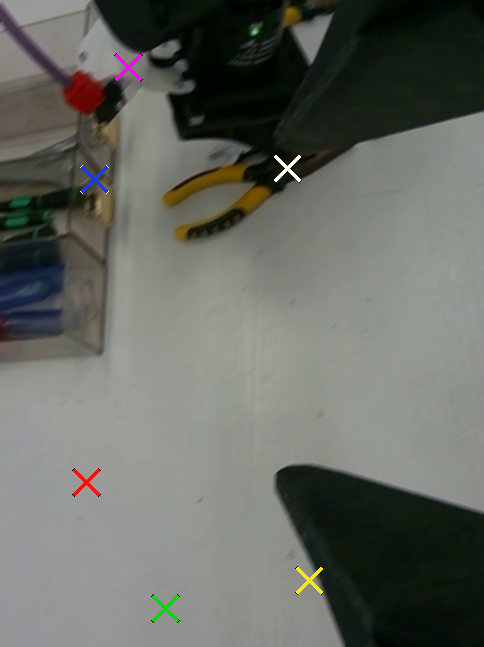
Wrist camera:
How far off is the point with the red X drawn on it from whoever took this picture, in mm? 386 millimeters
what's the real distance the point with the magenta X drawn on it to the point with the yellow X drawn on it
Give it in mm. 339 millimeters
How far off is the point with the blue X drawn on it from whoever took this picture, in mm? 421 millimeters
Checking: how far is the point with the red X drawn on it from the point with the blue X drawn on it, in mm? 237 millimeters
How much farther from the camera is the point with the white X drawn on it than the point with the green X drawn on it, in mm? 64 millimeters
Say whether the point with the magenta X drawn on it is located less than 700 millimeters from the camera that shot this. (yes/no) yes
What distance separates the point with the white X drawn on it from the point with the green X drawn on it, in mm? 329 millimeters
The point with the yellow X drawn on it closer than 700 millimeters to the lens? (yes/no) yes
